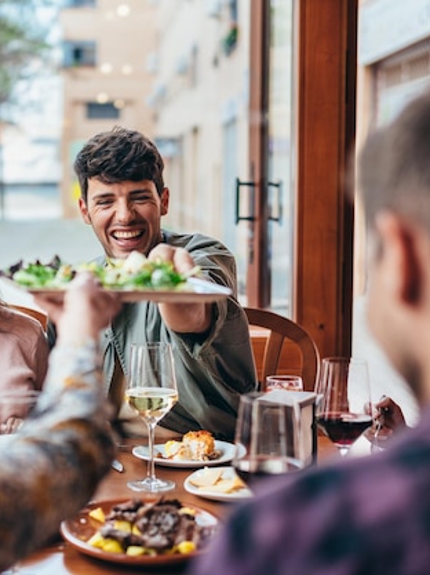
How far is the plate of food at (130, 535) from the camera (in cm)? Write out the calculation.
Endpoints: (60, 530), (215, 530)
True size ≈ 22.7 cm
Apparent size = 215 - 60 = 155 px
Focal length ≈ 920 px
Depth = focal length * true size / apparent size = 920 * 22.7 / 155 = 134.7 cm
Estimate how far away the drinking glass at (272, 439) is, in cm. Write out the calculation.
Endpoints: (252, 393), (252, 486)
True size ≈ 12.2 cm
Apparent size = 486 - 393 = 93 px
Depth = focal length * true size / apparent size = 920 * 12.2 / 93 = 120.7 cm
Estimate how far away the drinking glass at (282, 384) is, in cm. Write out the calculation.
Endpoints: (265, 383), (303, 383)
True size ≈ 7.6 cm
Apparent size = 303 - 265 = 38 px
Depth = focal length * true size / apparent size = 920 * 7.6 / 38 = 184.0 cm
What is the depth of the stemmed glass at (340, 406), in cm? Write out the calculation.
Endpoints: (343, 358), (343, 455)
True size ≈ 17.1 cm
Apparent size = 455 - 358 = 97 px
Depth = focal length * true size / apparent size = 920 * 17.1 / 97 = 162.2 cm
